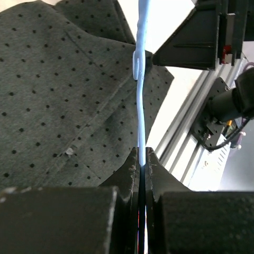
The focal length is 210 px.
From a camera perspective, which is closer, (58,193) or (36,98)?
(58,193)

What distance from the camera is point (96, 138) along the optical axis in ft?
0.930

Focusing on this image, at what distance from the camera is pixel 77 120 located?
251mm

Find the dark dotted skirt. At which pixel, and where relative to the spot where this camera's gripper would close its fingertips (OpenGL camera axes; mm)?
(37,95), offset (-112, 53, -95)

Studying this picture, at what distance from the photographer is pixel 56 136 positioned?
0.784 feet

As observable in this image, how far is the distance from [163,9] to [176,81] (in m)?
0.182

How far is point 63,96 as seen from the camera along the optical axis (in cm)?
25.8

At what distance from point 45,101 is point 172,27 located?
36.2 centimetres

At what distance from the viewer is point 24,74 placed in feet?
0.800

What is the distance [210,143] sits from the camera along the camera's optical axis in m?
0.417

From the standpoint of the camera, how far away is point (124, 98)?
298 mm

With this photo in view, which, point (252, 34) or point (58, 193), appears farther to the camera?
point (252, 34)

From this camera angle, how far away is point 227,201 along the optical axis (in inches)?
1.24

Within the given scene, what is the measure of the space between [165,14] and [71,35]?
0.295m

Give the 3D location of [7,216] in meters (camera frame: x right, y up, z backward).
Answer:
(-0.018, -0.014, -0.033)

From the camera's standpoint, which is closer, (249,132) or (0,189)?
(0,189)

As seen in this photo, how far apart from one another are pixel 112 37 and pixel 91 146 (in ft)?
0.539

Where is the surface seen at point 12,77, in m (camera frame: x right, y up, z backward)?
(-0.125, 0.054, -0.235)

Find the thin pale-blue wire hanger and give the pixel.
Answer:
(142, 106)
